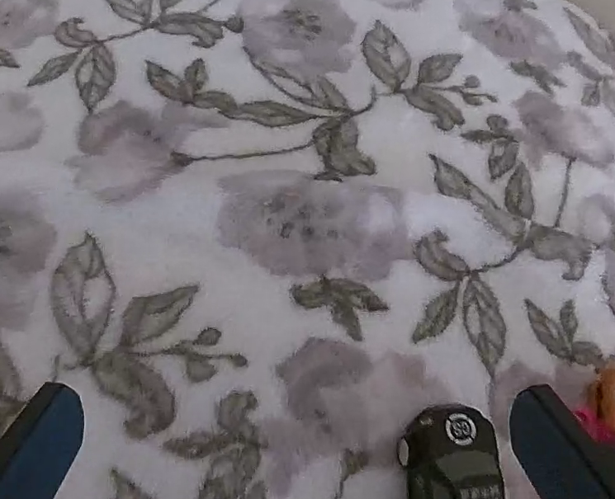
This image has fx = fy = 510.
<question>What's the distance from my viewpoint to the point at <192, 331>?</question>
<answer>around 17.4 centimetres</answer>
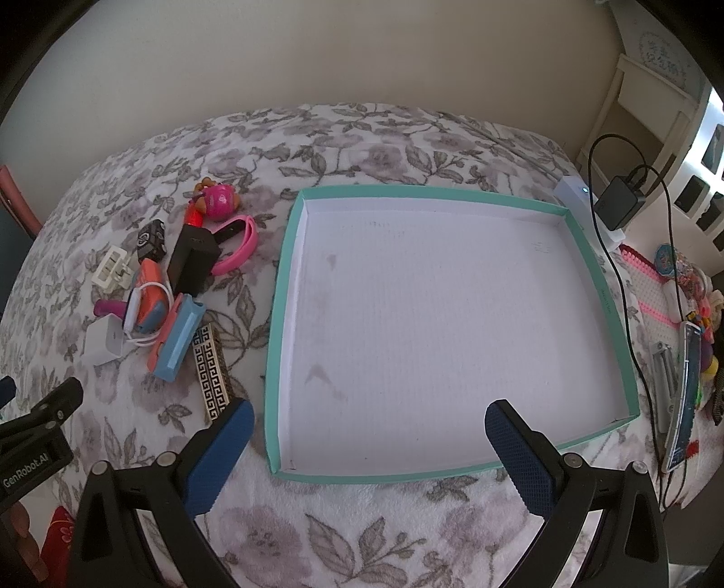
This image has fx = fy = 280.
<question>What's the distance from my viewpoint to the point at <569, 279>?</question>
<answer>around 22.5 centimetres</answer>
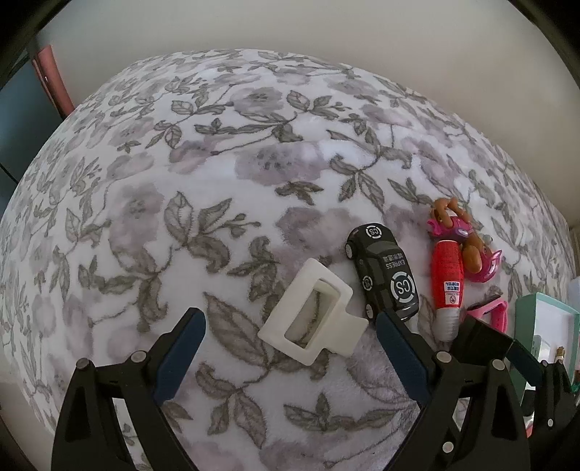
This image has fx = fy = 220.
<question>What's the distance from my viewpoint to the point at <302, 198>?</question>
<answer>around 16.5 centimetres</answer>
